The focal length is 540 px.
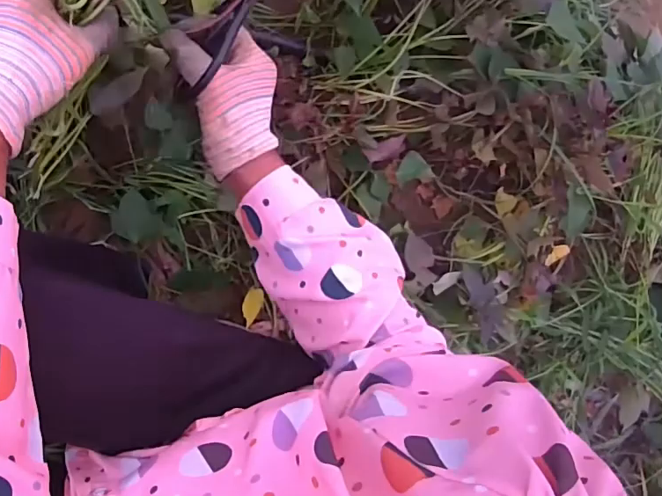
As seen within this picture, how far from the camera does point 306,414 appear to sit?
266mm

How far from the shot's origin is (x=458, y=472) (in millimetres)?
201

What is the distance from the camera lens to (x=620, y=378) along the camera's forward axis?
3.051ft

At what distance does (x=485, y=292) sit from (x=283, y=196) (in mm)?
353

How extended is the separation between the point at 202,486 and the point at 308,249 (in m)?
0.215

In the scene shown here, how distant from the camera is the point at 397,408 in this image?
0.264 m

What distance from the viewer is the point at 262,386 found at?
1.428 feet

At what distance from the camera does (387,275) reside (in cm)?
44.2

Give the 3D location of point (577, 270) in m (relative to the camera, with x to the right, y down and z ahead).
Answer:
(0.422, 0.026, 0.854)

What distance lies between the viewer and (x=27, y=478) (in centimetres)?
24.7

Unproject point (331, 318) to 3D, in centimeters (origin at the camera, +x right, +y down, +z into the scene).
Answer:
(0.1, 5.5, 42.9)

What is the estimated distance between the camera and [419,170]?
0.693 m

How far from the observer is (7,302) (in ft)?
0.830

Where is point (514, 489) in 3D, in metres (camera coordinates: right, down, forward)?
(0.073, 0.086, 0.180)
